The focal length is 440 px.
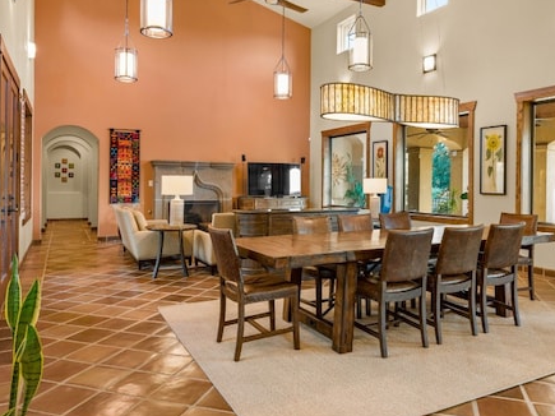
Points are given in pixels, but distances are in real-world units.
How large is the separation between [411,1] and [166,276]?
6.24 metres

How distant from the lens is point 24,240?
274 inches

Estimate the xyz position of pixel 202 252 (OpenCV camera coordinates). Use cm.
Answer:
(-99, 57, 591)

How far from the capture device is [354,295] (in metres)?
3.10

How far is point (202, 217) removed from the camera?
983cm

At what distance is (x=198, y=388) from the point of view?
2.60m

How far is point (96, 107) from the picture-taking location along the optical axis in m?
8.99

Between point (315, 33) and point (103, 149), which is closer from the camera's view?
point (103, 149)

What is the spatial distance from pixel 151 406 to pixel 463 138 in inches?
245

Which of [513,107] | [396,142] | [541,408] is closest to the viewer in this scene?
[541,408]

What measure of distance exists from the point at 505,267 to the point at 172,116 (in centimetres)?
773

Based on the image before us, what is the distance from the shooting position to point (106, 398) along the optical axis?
2.48m

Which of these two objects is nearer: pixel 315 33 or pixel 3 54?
pixel 3 54

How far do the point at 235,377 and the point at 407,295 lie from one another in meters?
1.29

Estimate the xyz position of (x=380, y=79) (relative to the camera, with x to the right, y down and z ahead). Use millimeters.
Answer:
(2038, -2527, 8458)

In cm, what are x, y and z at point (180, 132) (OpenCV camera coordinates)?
(-213, -169, 971)

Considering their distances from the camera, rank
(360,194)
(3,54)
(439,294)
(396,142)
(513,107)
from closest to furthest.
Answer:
(439,294), (3,54), (513,107), (396,142), (360,194)

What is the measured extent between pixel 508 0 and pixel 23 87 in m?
6.79

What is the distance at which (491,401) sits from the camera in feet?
7.91

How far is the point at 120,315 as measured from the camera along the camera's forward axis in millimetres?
3975

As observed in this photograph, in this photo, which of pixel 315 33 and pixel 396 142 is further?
pixel 315 33

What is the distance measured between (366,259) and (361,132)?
6.71 meters

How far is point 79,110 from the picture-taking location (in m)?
8.88
